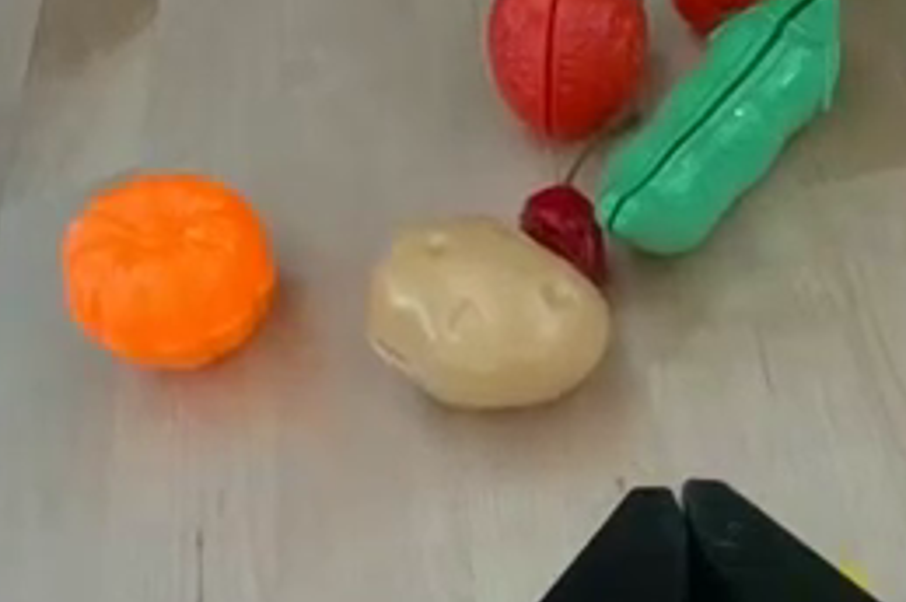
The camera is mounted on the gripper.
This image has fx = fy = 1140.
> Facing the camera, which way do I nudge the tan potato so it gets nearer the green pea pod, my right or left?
left
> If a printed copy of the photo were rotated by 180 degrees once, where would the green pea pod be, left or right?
left
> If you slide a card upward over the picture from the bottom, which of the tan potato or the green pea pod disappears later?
the green pea pod
